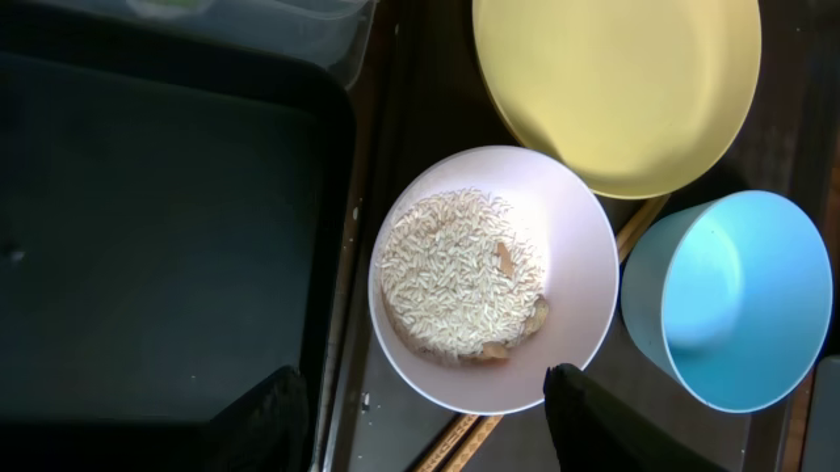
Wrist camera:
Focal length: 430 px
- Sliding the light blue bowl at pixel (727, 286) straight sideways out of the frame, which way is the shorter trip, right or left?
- Right.
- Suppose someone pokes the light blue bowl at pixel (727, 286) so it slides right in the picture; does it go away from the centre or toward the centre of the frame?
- Away from the centre.
